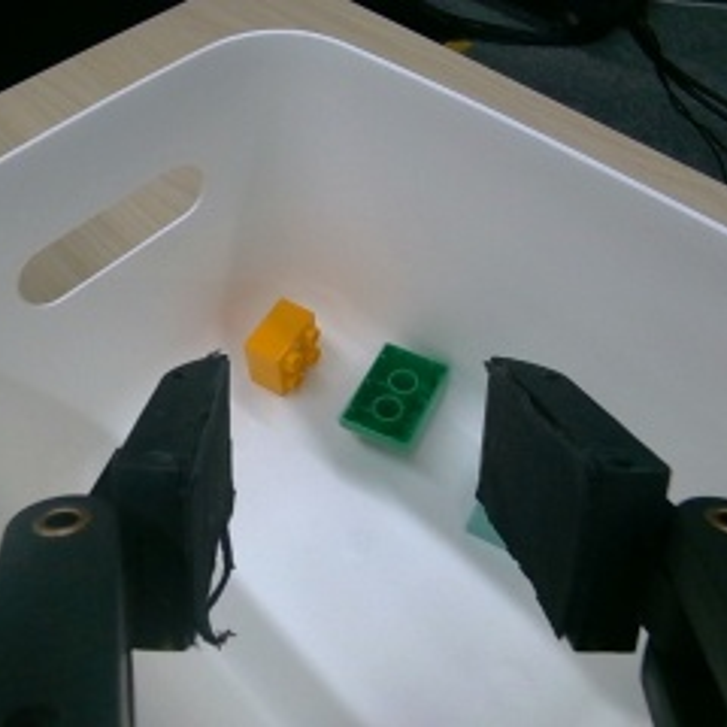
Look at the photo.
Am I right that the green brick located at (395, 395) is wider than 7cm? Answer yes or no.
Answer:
no
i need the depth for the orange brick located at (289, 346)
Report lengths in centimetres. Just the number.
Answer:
29.3
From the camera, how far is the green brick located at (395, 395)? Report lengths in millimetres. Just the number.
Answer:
286
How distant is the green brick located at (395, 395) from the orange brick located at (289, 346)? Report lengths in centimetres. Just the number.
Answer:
5.1
